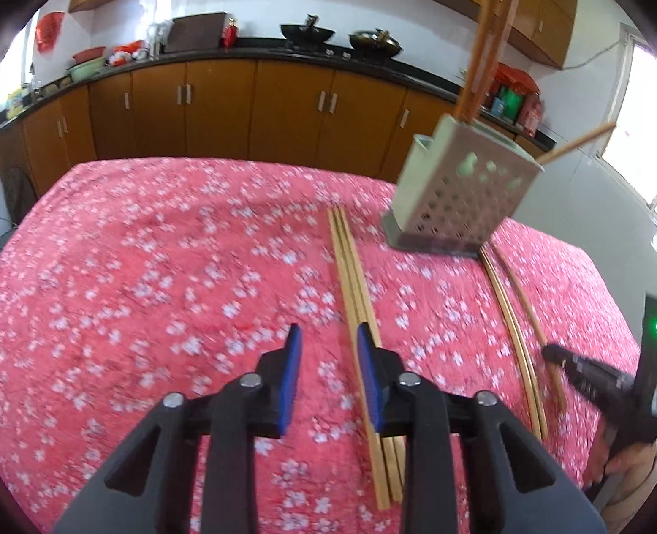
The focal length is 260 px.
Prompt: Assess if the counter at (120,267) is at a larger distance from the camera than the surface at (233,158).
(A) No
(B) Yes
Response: A

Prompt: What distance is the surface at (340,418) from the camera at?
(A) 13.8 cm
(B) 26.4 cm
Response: A

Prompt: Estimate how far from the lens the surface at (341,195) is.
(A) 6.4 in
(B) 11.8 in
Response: B

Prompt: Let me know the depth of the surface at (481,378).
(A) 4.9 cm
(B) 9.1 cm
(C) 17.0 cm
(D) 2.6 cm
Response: C

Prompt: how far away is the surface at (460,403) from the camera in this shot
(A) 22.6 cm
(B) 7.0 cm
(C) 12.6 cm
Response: B

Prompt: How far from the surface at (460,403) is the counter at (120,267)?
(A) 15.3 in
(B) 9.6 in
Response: B

